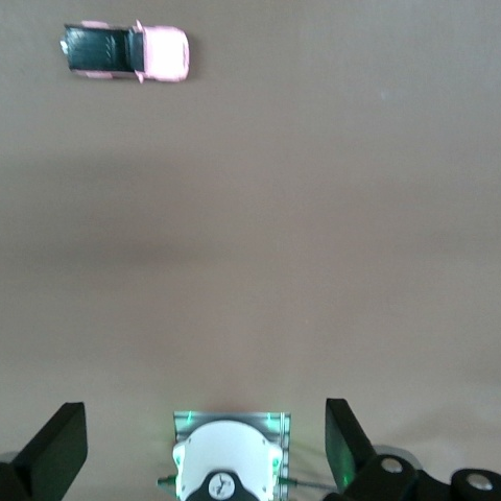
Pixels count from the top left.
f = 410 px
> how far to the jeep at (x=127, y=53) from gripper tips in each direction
10.2 cm left; 25.0 cm up; 28.1 cm forward
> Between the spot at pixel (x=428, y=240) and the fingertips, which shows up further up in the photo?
the spot at pixel (x=428, y=240)
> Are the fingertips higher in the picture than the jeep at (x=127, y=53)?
no
